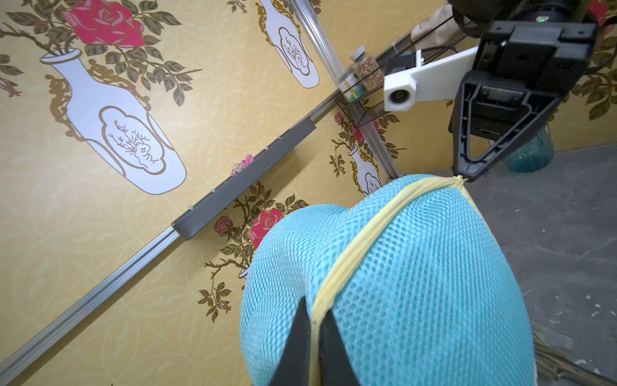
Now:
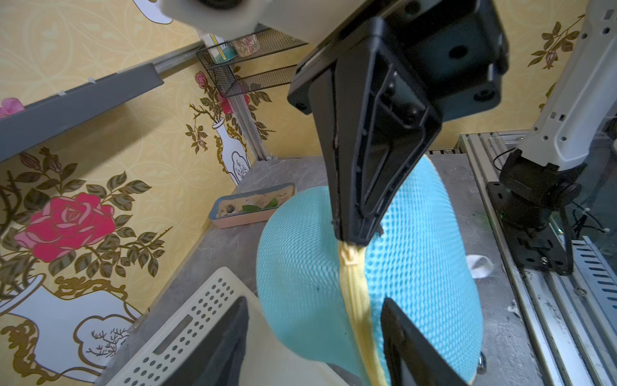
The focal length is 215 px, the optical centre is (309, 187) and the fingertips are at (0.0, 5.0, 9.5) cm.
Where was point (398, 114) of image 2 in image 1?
[505, 105]
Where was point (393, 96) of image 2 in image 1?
[491, 97]
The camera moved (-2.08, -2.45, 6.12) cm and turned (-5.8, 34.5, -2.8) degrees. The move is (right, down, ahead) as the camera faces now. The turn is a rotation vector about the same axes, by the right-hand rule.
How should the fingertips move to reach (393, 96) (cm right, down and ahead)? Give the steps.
In image 1: (491, 97)
Lens distortion: small
With the camera's turn undone = (491, 97) rotated by (5.8, -34.5, 2.8) degrees = (337, 100)
Disparity in x = 337 - 393 = -56 px
Pixels from centre = 337 - 309 = 28 px
Depth = (focal length × move right - pixels from centre × move ahead) / disparity = (215 × (-2.08) - 28 × 6.12) / (-56) = (-447.2 - 171.36) / (-56) = -618.56 / (-56) = 11.0 cm
Right of the camera ≈ 4.3 cm
Down from the camera ≈ -4.3 cm
Offset = (right, down, depth) - fingertips = (4.3, -4.3, 11.0) - (0.0, 5.0, 9.5) = (4.3, -9.3, 1.5) cm
Between the fingers? no
